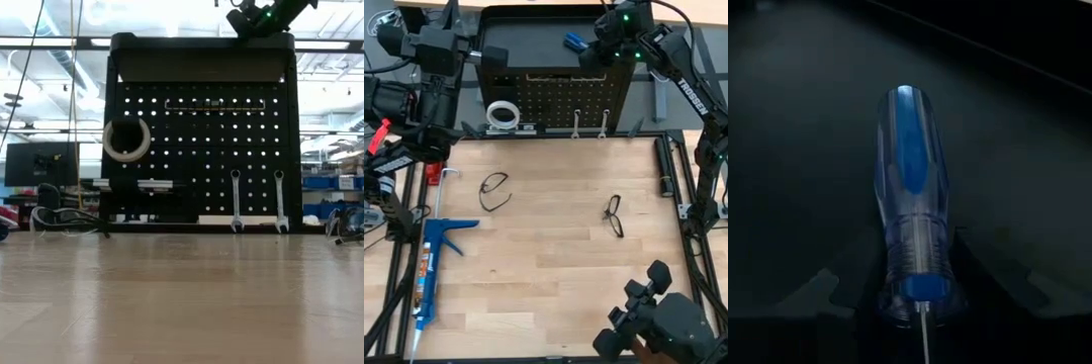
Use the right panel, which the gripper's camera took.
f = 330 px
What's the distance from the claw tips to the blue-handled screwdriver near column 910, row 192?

2.0cm, roughly.

